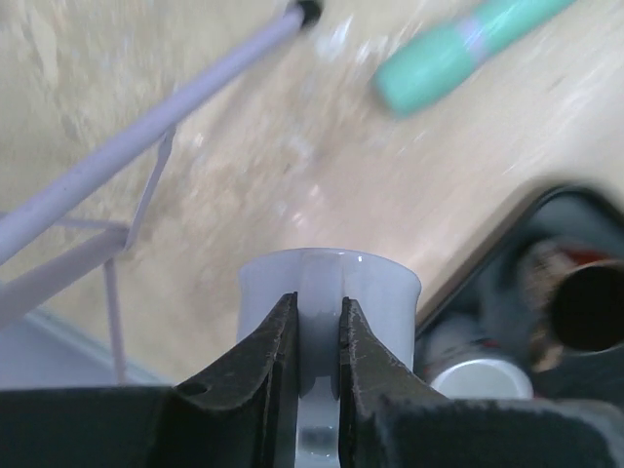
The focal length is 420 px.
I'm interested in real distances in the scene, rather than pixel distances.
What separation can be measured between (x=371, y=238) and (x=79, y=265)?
0.693 feet

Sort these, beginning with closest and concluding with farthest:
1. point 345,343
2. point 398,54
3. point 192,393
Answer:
point 192,393
point 345,343
point 398,54

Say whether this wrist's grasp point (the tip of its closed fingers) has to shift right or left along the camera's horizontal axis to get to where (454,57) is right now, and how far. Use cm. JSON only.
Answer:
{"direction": "right", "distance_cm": 8.8}

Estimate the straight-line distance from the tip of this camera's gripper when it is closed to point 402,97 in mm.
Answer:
178

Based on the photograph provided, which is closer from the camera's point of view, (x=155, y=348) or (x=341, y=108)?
(x=341, y=108)

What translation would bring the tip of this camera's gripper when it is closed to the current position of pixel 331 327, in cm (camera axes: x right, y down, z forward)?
(0.3, 0.2, -2.5)

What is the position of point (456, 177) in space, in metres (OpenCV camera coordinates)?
(0.115, -0.044, 0.324)

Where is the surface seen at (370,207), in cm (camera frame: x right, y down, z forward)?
(4.9, -2.2, 34.0)

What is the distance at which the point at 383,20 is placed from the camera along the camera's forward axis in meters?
0.296

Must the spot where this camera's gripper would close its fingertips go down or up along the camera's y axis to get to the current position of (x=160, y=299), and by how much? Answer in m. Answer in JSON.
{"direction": "down", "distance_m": 0.034}

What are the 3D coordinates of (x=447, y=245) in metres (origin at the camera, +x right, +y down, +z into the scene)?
(0.113, 0.009, 0.342)

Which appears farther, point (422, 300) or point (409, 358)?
point (422, 300)

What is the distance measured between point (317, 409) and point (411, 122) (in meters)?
0.245

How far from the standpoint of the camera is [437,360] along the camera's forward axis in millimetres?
299

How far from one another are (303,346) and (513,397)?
22.7 centimetres

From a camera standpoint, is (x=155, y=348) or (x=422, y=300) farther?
(x=155, y=348)

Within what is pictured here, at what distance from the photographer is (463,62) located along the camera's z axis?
10.39 inches

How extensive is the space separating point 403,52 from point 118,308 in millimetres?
337

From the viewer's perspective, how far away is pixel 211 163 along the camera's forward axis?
34.5cm

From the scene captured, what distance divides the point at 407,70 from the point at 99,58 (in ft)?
0.764

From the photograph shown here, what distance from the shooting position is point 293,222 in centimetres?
35.2

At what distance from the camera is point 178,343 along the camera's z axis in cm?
40.4

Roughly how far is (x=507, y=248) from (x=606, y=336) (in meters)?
0.096

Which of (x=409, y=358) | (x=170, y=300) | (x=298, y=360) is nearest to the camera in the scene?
(x=298, y=360)

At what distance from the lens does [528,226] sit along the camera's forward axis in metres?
0.326

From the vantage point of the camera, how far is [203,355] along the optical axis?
406 millimetres

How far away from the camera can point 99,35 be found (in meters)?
0.325
